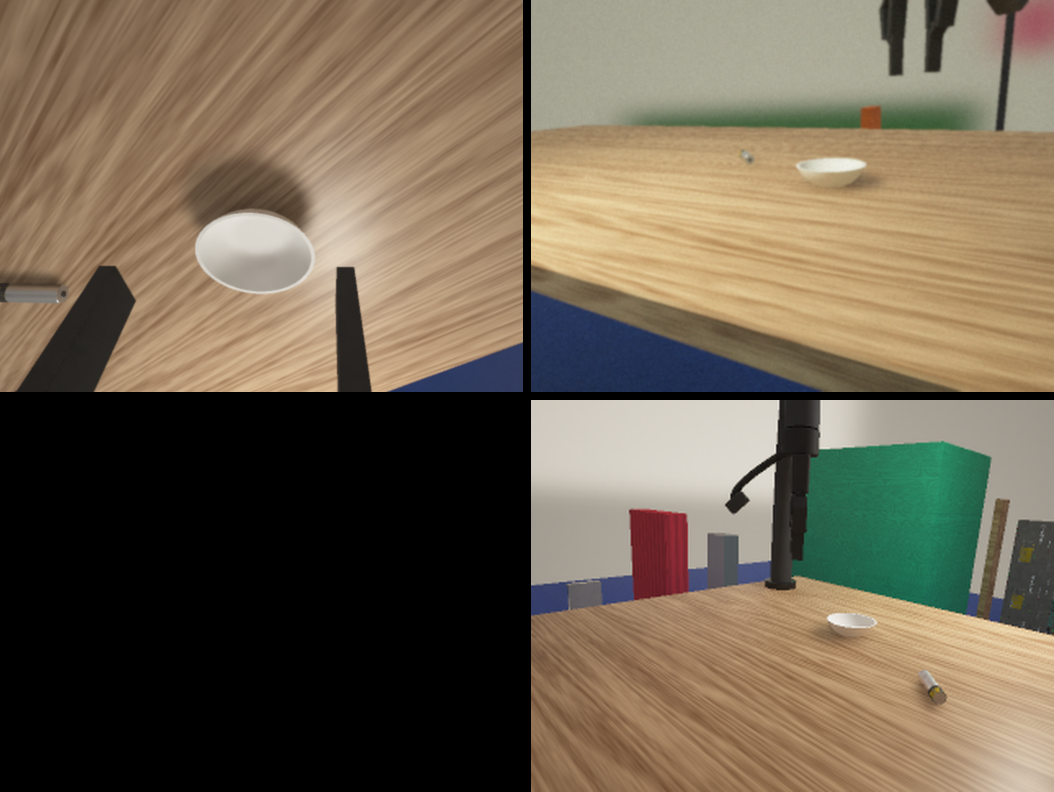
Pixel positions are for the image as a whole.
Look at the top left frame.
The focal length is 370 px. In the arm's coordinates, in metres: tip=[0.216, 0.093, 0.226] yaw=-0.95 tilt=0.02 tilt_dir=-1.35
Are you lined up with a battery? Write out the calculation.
Battery: pixel (28, 293)
Spot straight below the gripper: (268, 108)
Error right in the picture ≈ -0.244 m
Error up in the picture ≈ -0.173 m
Picture right, in the arm's axes = (cos(yaw), sin(yaw)) = (cos(-0.95), sin(-0.95)) = (0.582, -0.813)
Picture up, in the arm's axes = (-sin(yaw), cos(yaw)) = (0.813, 0.582)
Move = error right × picture right + error up × picture up = -0.244 × (0.582, -0.813) + (-0.173) × (0.813, 0.582) = (-0.283, 0.098) m
Goal = tip + move = (0.216, 0.093) + (-0.283, 0.098) = (-0.067, 0.191) m
Length of the move = √((-0.283)² + 0.098²) = 0.299 m
Lined up (within 0.02 m)? 0.299 ≥ 0.02, so no
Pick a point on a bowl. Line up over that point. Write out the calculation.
Bowl: pixel (254, 251)
Spot straight below the gripper: (268, 108)
Error right in the picture ≈ -0.026 m
Error up in the picture ≈ -0.130 m
Picture right, in the arm's axes = (cos(yaw), sin(yaw)) = (cos(-0.95), sin(-0.95)) = (0.582, -0.813)
Picture up, in the arm's axes = (-sin(yaw), cos(yaw)) = (0.813, 0.582)
Move = error right × picture right + error up × picture up = -0.026 × (0.582, -0.813) + (-0.130) × (0.813, 0.582) = (-0.121, -0.055) m
Goal = tip + move = (0.216, 0.093) + (-0.121, -0.055) = (0.095, 0.038) m
Length of the move = √((-0.121)² + (-0.055)²) = 0.133 m
Lined up to begin with (within 0.02 m)? 0.133 ≥ 0.02, so no
